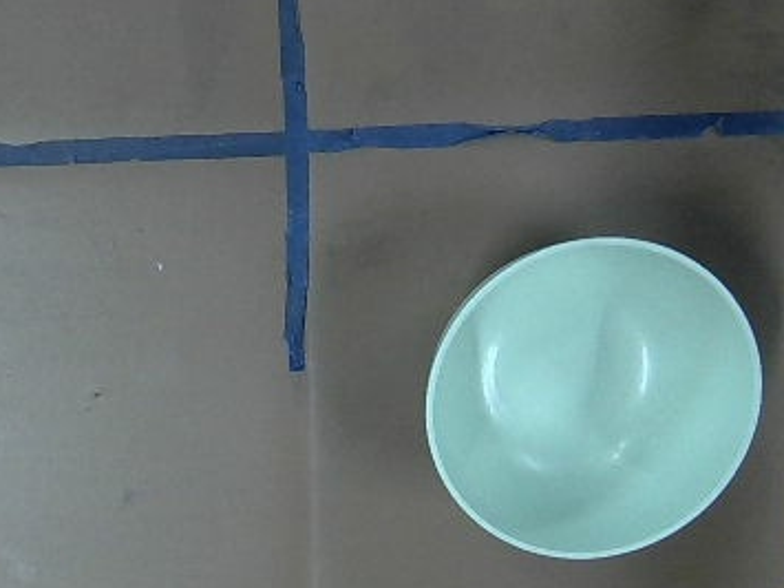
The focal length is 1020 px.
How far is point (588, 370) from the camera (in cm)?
45.8
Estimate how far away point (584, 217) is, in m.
0.445
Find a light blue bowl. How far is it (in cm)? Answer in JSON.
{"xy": [597, 374], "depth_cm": 45.8}
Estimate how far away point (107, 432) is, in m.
0.470
